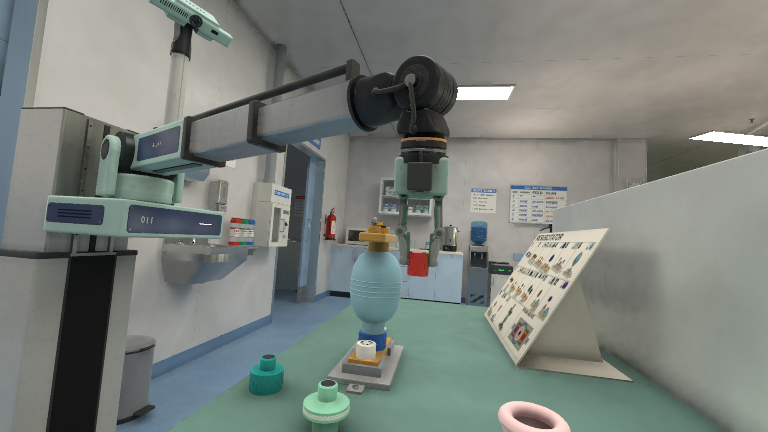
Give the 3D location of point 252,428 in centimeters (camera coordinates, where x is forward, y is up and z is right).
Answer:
(36.0, -23.6, -14.6)

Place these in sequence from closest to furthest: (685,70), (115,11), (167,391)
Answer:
(115,11)
(167,391)
(685,70)

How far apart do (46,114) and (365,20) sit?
98.31 inches

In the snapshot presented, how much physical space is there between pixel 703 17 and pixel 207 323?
178.00 inches

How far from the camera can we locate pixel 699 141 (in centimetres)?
511.3

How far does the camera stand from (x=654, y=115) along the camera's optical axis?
427.6cm

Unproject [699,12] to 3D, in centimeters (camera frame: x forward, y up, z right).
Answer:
(243.9, 153.3, 237.7)

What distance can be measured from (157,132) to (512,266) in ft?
16.424

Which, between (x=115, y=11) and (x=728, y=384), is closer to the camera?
(x=728, y=384)

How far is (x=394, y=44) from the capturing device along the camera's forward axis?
3.092m

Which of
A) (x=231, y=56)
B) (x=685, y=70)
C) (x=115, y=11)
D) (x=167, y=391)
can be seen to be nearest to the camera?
(x=115, y=11)

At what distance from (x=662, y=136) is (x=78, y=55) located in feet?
22.124

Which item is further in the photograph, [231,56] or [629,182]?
[629,182]

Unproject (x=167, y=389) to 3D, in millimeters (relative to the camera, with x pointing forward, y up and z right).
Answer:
(1968, -1054, -1316)

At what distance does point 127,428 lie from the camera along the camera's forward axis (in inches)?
61.89

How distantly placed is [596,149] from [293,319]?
5285 mm

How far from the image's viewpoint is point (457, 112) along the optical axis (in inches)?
181.16

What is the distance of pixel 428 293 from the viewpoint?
196.07 inches

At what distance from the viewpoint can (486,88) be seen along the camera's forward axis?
12.430 ft

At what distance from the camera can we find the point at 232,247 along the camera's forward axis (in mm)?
2245

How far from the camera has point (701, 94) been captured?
3.651 meters

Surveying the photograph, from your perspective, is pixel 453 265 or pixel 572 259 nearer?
pixel 572 259

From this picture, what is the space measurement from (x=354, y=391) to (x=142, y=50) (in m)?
2.336
